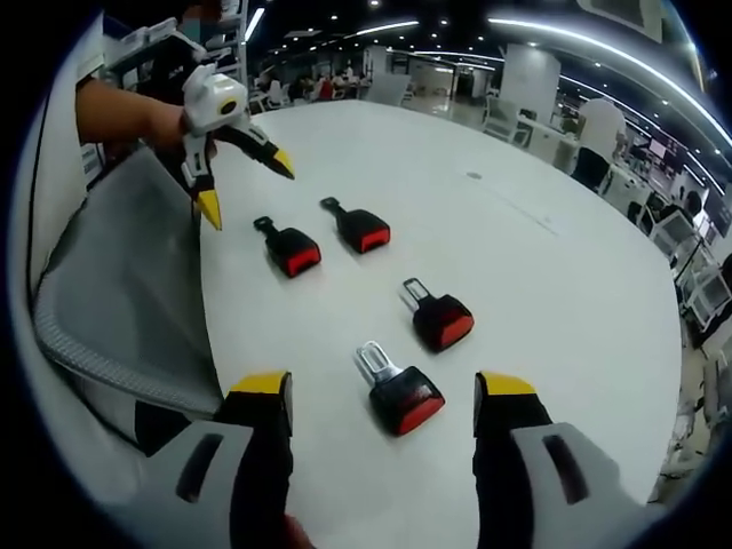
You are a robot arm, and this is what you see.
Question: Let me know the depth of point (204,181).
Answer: 23.2 cm

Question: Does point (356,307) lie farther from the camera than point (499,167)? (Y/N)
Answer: N

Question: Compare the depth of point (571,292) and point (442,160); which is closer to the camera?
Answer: point (571,292)

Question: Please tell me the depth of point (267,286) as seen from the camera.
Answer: 28.2 cm

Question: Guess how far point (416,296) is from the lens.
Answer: 28.5 cm

